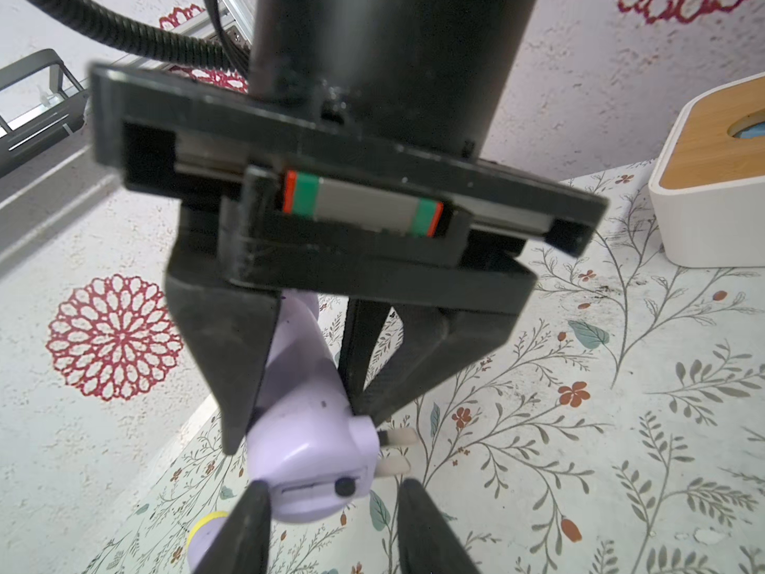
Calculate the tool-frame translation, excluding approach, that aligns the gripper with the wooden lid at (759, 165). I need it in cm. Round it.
Right 23 cm and up 6 cm.
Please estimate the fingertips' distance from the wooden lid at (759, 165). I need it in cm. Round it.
28 cm.
